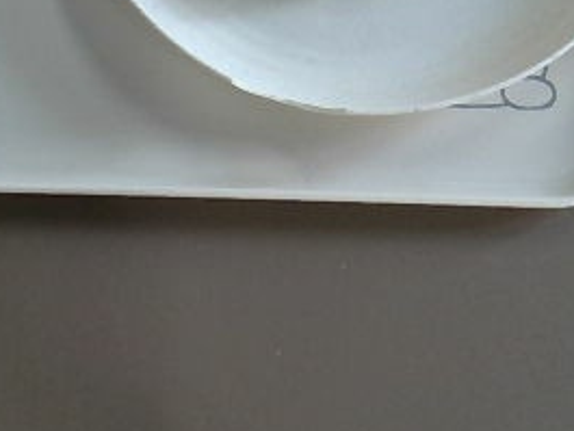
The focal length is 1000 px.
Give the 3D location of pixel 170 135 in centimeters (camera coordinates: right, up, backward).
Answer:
(-4.1, 2.8, -35.0)

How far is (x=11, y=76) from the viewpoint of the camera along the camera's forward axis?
1.145 ft

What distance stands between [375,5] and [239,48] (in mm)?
50

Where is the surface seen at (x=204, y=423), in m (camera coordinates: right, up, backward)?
(-0.028, -0.071, -0.336)

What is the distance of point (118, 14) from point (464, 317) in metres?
0.160

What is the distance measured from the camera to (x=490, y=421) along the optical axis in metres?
0.345

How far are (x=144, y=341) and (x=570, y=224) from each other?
151 mm

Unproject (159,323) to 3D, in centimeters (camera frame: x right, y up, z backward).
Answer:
(-4.4, -3.7, -34.0)

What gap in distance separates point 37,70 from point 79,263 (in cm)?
7.0

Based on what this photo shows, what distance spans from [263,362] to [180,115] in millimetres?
90

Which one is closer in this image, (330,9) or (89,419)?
(89,419)

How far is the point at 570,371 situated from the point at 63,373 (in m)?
0.172

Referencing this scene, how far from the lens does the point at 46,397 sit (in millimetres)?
332

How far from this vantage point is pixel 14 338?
335 mm

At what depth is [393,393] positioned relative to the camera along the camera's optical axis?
34.4cm

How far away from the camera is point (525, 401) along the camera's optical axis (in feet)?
1.141

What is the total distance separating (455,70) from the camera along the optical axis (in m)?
0.354

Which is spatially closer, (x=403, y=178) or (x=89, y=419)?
(x=89, y=419)

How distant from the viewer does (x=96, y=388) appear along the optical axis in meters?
0.335

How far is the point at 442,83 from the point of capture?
1.150ft
